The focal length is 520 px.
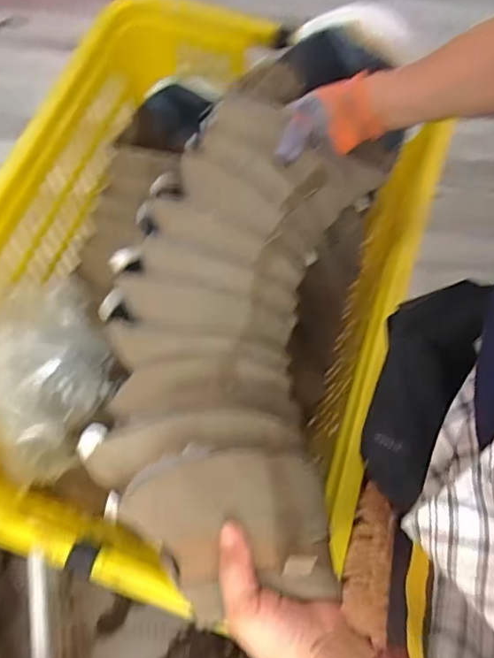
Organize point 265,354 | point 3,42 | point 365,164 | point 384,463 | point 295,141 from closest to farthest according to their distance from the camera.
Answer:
point 384,463 → point 265,354 → point 295,141 → point 365,164 → point 3,42

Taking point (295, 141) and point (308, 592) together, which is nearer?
point (308, 592)

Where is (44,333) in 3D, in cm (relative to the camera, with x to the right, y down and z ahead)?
(-25.0, 0.6, 64.1)

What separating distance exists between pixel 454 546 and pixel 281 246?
32.7 centimetres

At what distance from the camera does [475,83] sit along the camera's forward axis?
1.522 feet

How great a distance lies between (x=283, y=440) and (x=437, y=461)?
0.128 metres

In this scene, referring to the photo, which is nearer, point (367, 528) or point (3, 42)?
point (367, 528)

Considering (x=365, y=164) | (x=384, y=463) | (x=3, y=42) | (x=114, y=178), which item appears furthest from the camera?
(x=3, y=42)

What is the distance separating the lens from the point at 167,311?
1.615 ft

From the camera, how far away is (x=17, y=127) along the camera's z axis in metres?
1.212

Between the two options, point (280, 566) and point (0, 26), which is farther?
point (0, 26)

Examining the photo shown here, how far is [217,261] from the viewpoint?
0.510 m

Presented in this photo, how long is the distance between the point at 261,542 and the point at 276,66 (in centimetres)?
51.0

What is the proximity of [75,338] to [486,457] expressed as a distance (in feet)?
1.709

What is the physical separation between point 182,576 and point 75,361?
351mm

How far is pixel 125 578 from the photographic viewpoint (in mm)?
449

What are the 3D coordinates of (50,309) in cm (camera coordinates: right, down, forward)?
(-24.9, -2.5, 66.0)

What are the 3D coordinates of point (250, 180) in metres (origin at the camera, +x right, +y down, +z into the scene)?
(0.003, -0.150, 0.540)

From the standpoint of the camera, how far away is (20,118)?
120.5 centimetres

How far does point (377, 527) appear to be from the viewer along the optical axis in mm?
483

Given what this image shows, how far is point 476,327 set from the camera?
1.350 feet

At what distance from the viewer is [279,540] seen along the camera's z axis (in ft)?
1.190

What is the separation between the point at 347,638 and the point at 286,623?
0.044 metres
